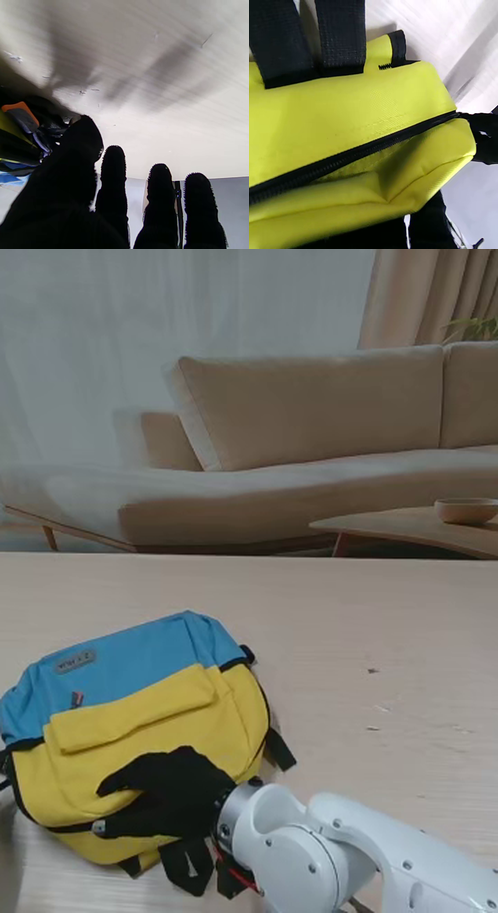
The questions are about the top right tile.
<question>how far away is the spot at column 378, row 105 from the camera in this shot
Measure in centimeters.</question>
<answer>About 11.0 centimeters from the camera.</answer>
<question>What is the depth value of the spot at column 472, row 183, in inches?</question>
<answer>Roughly 38.4 inches.</answer>
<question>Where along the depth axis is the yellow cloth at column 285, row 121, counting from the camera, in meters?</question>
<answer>0.091 meters from the camera.</answer>
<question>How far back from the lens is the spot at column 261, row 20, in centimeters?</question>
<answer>8.5 centimeters from the camera.</answer>
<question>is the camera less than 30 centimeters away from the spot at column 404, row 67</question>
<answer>Yes</answer>
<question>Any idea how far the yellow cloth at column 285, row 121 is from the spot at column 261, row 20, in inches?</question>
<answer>About 1.7 inches, straight-line.</answer>
